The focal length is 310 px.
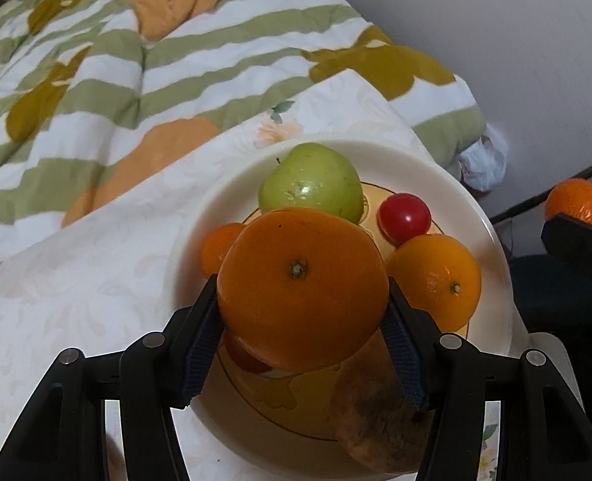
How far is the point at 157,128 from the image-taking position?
38.2cm

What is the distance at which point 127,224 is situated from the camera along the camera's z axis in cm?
18.3

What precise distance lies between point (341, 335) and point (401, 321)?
1.9cm

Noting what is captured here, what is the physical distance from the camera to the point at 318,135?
0.176 metres

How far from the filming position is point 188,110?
402 mm

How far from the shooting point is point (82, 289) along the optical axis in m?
0.161

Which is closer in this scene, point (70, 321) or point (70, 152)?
point (70, 321)

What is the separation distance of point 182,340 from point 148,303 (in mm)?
105

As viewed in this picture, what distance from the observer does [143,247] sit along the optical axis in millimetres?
176

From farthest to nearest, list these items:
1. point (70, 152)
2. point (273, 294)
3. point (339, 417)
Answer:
point (70, 152)
point (339, 417)
point (273, 294)

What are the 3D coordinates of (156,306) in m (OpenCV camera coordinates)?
(-0.082, 0.041, 0.167)

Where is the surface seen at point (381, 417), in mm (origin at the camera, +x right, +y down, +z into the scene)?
(33, 71, 104)

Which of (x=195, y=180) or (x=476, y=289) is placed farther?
(x=195, y=180)

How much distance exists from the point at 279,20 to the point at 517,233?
0.745 m

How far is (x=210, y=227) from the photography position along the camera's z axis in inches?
6.12

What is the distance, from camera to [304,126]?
0.220 metres

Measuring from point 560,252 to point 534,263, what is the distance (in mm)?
474

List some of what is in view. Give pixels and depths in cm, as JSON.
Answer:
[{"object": "plate", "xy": [480, 216], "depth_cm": 17.2}, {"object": "big orange", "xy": [301, 287], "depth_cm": 8.5}]
